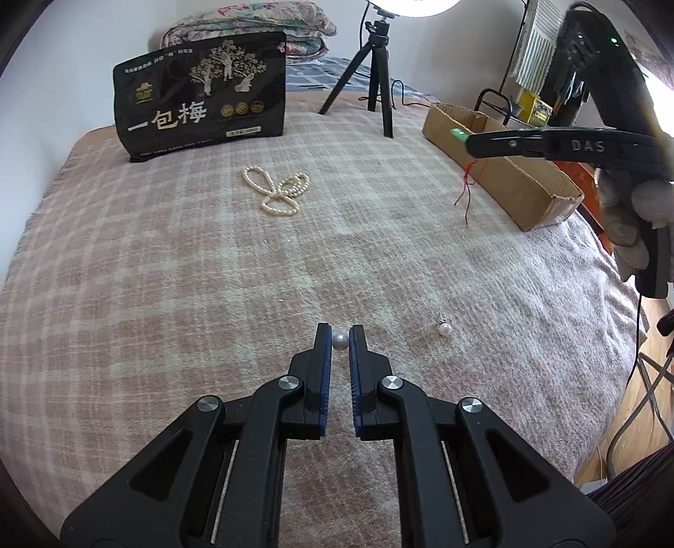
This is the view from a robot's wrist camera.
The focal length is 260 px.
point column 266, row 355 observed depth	14.3 centimetres
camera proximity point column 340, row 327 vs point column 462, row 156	point column 340, row 327
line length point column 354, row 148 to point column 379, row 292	21.6 centimetres
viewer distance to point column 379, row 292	18.1 centimetres
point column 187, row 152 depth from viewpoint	27.3 centimetres
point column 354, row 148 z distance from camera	31.4 centimetres
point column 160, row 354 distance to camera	12.8 centimetres
